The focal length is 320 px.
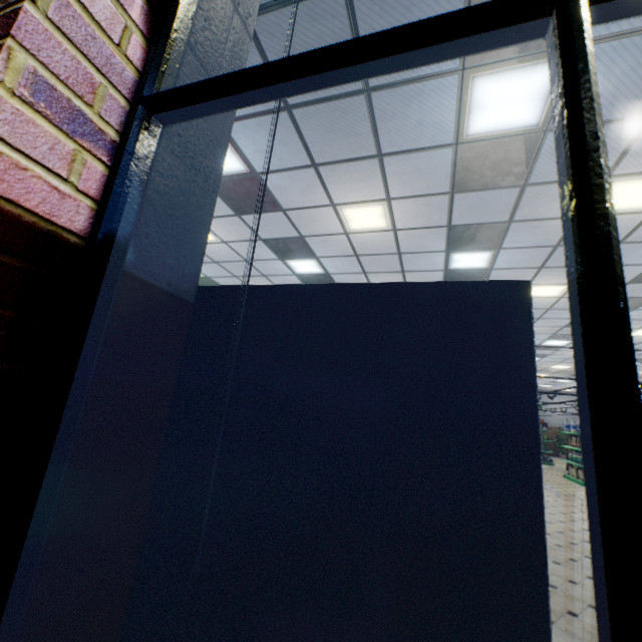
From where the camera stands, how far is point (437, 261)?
6605 mm

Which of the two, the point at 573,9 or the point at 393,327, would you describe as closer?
the point at 573,9

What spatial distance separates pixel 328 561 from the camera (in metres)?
0.85

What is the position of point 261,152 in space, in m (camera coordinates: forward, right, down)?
(4.22, -0.79, -2.21)

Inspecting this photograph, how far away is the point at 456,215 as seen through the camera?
16.6ft

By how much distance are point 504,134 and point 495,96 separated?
0.53m

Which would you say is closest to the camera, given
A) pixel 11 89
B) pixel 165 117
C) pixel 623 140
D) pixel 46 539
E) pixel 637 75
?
pixel 11 89

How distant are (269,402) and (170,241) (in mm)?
653

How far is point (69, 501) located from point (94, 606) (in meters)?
0.34

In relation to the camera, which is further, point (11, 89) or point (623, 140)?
point (623, 140)

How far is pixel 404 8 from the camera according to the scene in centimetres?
255

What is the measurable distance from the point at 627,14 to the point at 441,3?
2.67m

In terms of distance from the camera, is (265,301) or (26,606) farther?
(265,301)

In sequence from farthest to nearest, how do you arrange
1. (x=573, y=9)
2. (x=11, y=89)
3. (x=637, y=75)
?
(x=637, y=75) > (x=11, y=89) > (x=573, y=9)

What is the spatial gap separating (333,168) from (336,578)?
445cm

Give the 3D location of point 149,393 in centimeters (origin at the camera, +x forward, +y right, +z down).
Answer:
(105, -56, 24)

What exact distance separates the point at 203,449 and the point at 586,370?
103 centimetres

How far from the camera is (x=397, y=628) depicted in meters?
0.77

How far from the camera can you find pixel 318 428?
954 mm

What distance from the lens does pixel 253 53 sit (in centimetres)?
301

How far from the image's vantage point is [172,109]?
3.11 feet

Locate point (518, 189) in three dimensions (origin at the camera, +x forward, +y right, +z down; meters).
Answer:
(4.34, 2.67, -1.79)

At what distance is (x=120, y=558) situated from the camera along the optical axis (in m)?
0.96
